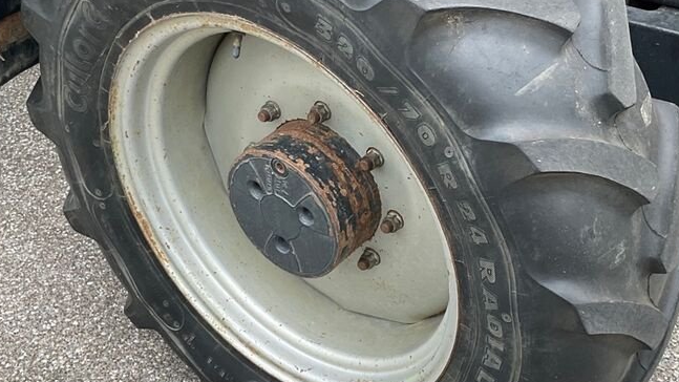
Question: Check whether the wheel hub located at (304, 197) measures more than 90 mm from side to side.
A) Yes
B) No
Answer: A

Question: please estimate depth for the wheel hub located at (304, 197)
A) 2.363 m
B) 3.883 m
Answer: A

